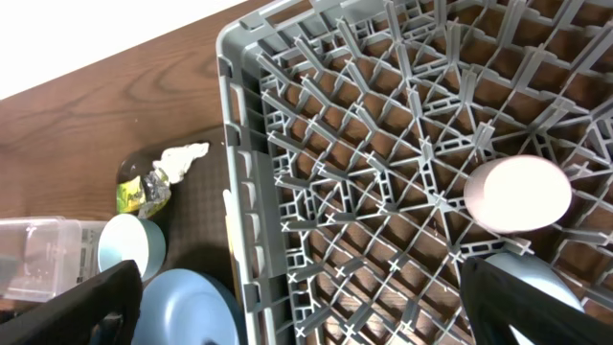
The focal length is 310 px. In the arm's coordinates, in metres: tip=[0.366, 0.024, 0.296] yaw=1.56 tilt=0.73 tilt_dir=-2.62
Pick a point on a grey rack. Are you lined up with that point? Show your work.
Grey rack: pixel (367, 116)
Going straight down, the gripper lands at: (408, 243)
Offset right in the picture ≈ -0.029 m
Offset up in the picture ≈ 0.137 m
Picture right, in the arm's axes = (cos(yaw), sin(yaw)) = (cos(1.56), sin(1.56)) = (0.011, 1.000)
Picture up, in the arm's axes = (-sin(yaw), cos(yaw)) = (-1.000, 0.011)
Move = offset right × picture right + offset up × picture up = -0.029 × (0.011, 1.000) + 0.137 × (-1.000, 0.011) = (-0.137, -0.027) m
Goal = tip + move = (0.366, 0.024) + (-0.137, -0.027) = (0.229, -0.003) m
Length of the move = √((-0.137)² + (-0.027)²) = 0.140 m
Lined up (within 0.02 m)? 0.140 ≥ 0.02, so no
